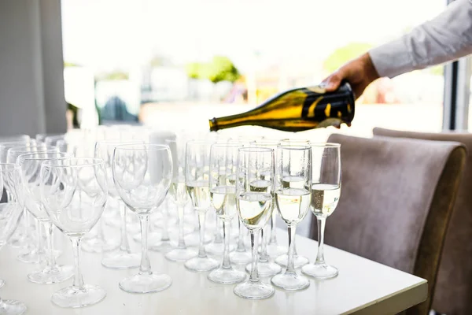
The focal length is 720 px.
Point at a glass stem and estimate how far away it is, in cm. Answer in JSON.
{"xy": [144, 246], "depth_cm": 109.9}
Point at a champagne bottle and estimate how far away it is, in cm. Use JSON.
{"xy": [296, 110], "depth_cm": 135.0}
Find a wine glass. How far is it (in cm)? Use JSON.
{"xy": [254, 209], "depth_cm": 105.4}
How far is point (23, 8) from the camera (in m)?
1.956
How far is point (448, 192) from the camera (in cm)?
131.5
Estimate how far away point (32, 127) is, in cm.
202.5
